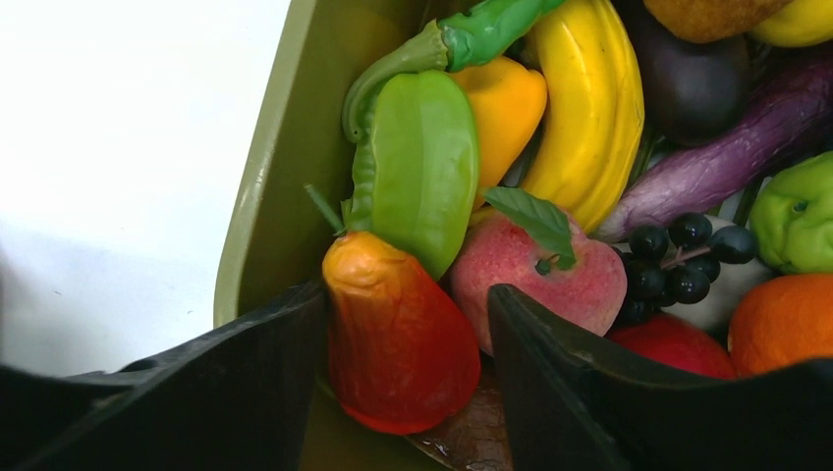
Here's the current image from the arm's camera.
Prompt: left or right of the gripper, the purple eggplant at 717,162?
Response: right

Prompt: What distance lies between the red-orange pear-shaped fruit at 393,334 and the tips of the gripper? (Unit: centimeters)
Response: 1.8 centimetres

Prompt: Is the gripper's aim off the green pepper at 417,167 by no more than 1 centimetre? Answer yes or no.
Response: no

Prompt: What's the distance from the claw tips to the yellow fruit at 588,109? (Unit: centimeters)
Response: 11.5 centimetres

Prompt: How far into the scene is the green pepper at 417,167, counting from the camera? (Unit: centimeters)
Response: 15.7 centimetres

Prompt: Still short of the purple eggplant at 717,162 after the jaws advance 20 centimetres straight ahead? Answer yes or no.
Response: no

